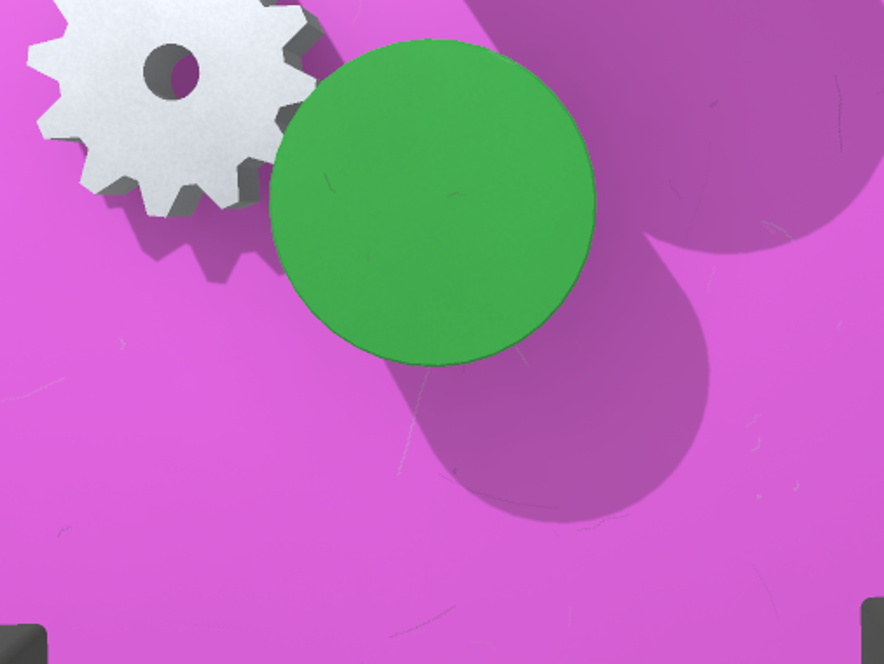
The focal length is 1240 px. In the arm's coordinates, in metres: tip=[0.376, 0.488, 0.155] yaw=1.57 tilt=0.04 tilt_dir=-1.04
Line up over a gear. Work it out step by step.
Gear: at (140, 60)
Spot straight below the gripper: (508, 460)
Gap right in the image ≈ -0.068 m
Gap up in the image ≈ 0.083 m
Image right, in the arm's axes = (cos(yaw), sin(yaw)) = (cos(1.57), sin(1.57)) = (0.001, 1.000)
Image up, in the arm's axes = (-sin(yaw), cos(yaw)) = (-1.000, 0.001)
Move = gap right × image right + gap up × image up = -0.068 × (0.001, 1.000) + 0.083 × (-1.000, 0.001) = (-0.083, -0.068) m
New position = tip + move = (0.376, 0.488) + (-0.083, -0.068) = (0.293, 0.420) m
Distance to move = √((-0.083)² + (-0.068)²) = 0.107 m
Already lined up (within 0.02 m)? 0.107 ≥ 0.02, so no
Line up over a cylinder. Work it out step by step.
Cylinder: at (432, 203)
Spot straight below the gripper: (508, 460)
Gap right in the image ≈ -0.010 m
Gap up in the image ≈ 0.054 m
Image right, in the arm's axes = (cos(yaw), sin(yaw)) = (cos(1.57), sin(1.57)) = (0.001, 1.000)
Image up, in the arm's axes = (-sin(yaw), cos(yaw)) = (-1.000, 0.001)
Move = gap right × image right + gap up × image up = -0.010 × (0.001, 1.000) + 0.054 × (-1.000, 0.001) = (-0.054, -0.010) m
New position = tip + move = (0.376, 0.488) + (-0.054, -0.010) = (0.322, 0.478) m
Distance to move = √((-0.054)² + (-0.010)²) = 0.055 m
Already lined up (within 0.02 m)? 0.055 ≥ 0.02, so no
